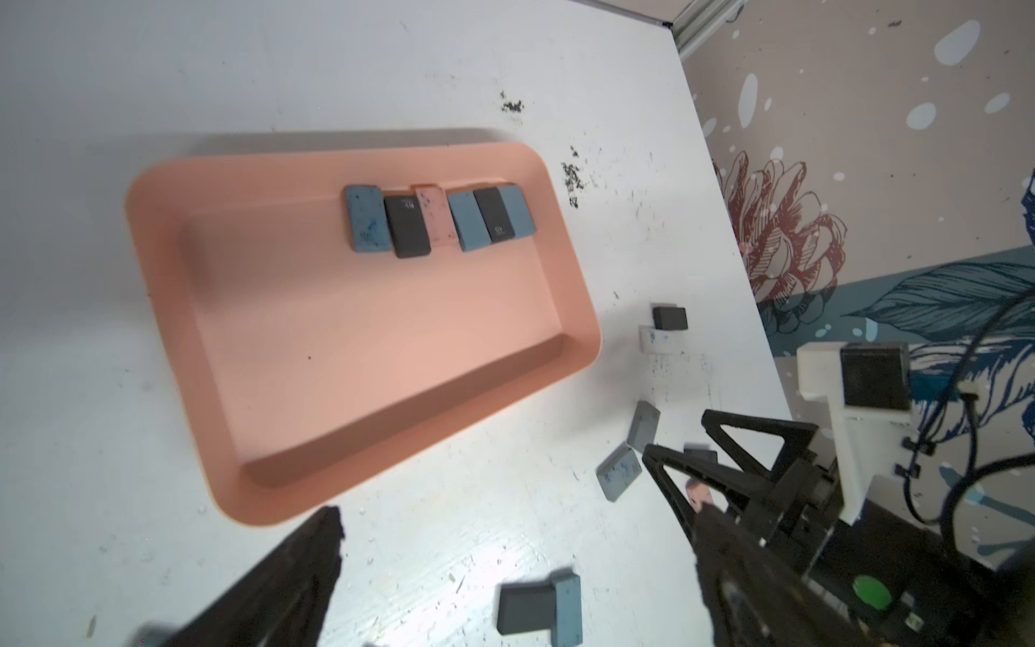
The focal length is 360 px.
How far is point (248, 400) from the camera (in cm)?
21.7
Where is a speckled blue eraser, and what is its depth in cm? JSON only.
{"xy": [515, 205], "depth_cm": 32.9}
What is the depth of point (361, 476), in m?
0.214
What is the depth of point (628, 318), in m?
0.392
